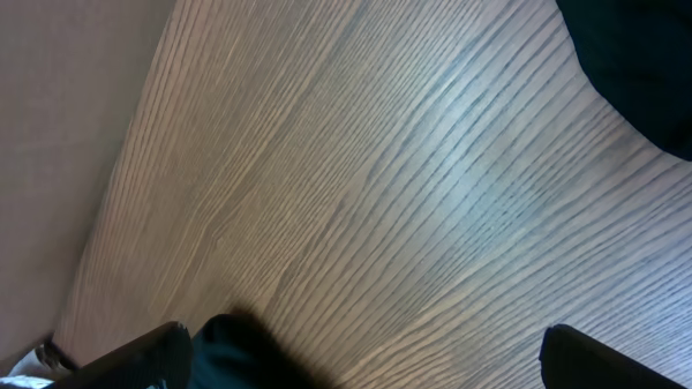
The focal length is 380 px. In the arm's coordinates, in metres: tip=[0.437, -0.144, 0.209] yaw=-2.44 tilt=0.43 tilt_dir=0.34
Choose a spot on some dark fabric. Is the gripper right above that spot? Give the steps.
Dark fabric: pixel (247, 381)
Going straight down, the gripper lands at: (477, 180)
Offset right in the image ≈ -0.200 m
Offset up in the image ≈ -0.216 m
Image right, in the arm's axes = (cos(yaw), sin(yaw)) = (cos(-2.44), sin(-2.44)) = (-0.764, -0.645)
Image up, in the arm's axes = (-sin(yaw), cos(yaw)) = (0.645, -0.764)
Move = offset right × image right + offset up × image up = -0.200 × (-0.764, -0.645) + (-0.216) × (0.645, -0.764) = (0.013, 0.294) m
New position = tip + move = (0.437, -0.144) + (0.013, 0.294) = (0.450, 0.150) m
Length of the move = √(0.013² + 0.294²) = 0.294 m
Lined up (within 0.02 m)? 0.294 ≥ 0.02, so no
